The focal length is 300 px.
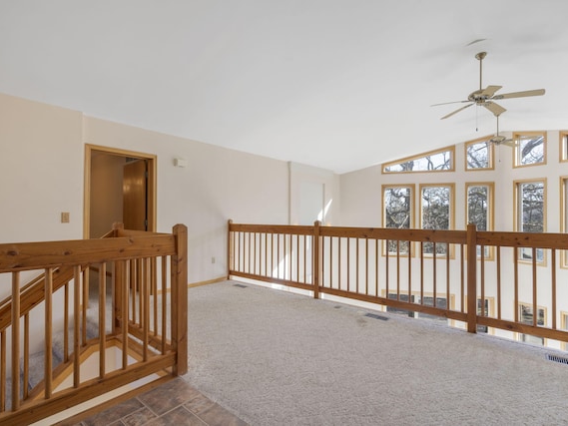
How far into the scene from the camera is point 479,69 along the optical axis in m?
3.82

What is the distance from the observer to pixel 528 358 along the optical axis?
2232 millimetres

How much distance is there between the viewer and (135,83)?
9.82ft

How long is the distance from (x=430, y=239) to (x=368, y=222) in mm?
5190

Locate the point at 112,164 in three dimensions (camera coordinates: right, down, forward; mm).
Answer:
(-3006, -856, 5278)

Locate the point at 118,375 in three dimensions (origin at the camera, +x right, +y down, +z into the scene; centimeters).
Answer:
(-96, 95, 176)

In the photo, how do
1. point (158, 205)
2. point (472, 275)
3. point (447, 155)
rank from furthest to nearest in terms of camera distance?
point (447, 155) → point (158, 205) → point (472, 275)

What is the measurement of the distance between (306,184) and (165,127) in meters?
3.71

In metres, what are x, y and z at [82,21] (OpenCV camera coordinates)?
(-1.46, -1.39, 2.18)

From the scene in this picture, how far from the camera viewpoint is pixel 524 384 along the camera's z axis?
189 cm

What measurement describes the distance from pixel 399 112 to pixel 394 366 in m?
4.02

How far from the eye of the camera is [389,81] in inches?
150

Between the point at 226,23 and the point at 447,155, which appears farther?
the point at 447,155

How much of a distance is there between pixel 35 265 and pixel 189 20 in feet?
6.64

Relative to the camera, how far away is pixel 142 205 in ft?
13.8

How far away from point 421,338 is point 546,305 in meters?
5.62

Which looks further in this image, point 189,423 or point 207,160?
point 207,160

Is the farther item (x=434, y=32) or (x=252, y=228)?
(x=252, y=228)

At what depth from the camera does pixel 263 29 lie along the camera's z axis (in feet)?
8.40

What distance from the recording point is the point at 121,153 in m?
3.73

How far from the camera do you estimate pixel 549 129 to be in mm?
6162

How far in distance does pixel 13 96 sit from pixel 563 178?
884 cm

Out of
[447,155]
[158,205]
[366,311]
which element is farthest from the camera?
[447,155]
